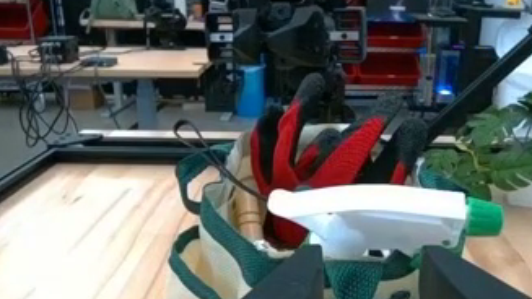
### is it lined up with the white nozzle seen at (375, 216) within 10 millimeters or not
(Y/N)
N

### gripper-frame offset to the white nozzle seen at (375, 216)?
right by 8 millimeters, down by 28 millimeters, forward by 93 millimeters

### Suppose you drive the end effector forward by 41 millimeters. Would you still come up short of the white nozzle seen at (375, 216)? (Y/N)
Y

